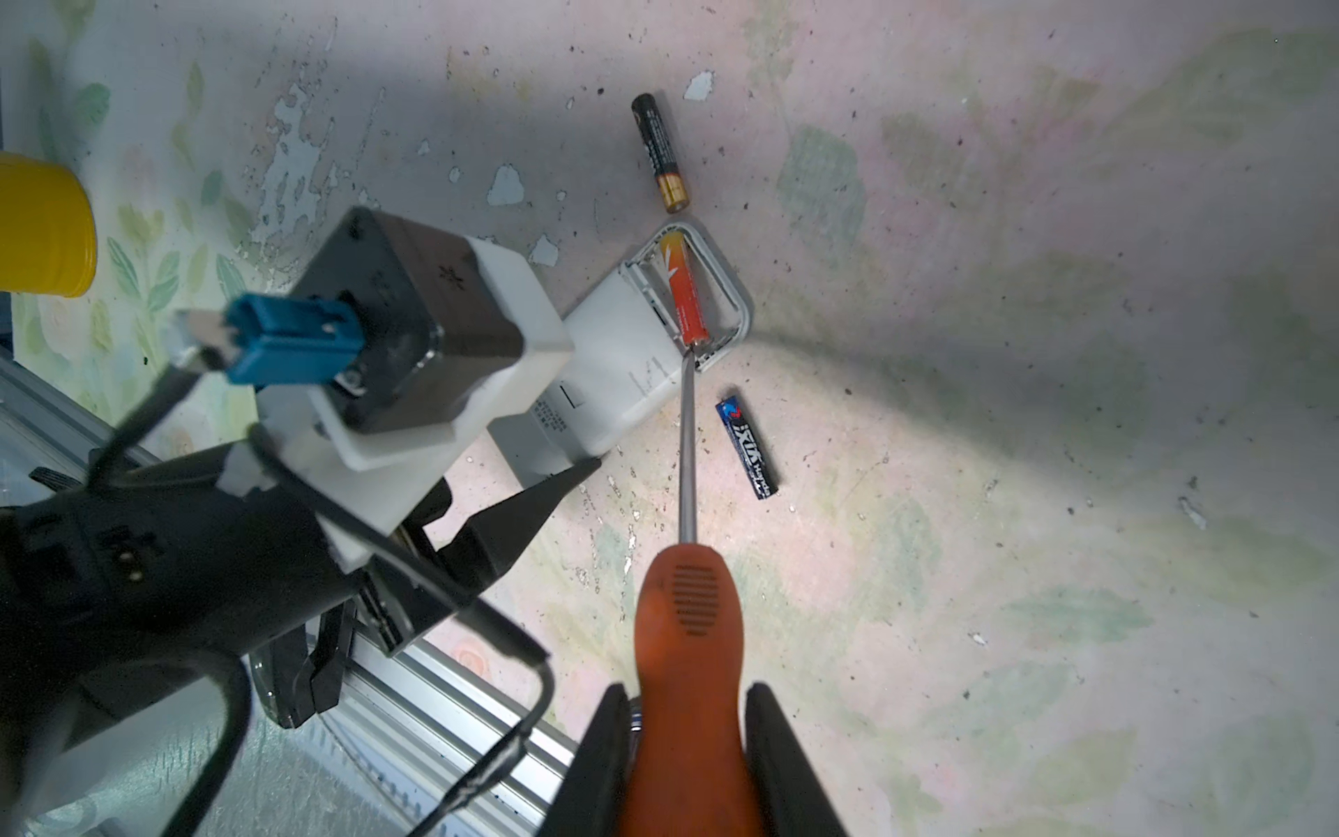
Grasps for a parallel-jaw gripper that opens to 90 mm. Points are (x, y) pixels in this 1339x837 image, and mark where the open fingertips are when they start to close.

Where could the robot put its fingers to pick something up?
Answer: [[717, 460], [782, 429]]

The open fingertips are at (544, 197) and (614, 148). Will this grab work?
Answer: No

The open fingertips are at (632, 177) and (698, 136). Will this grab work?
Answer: Yes

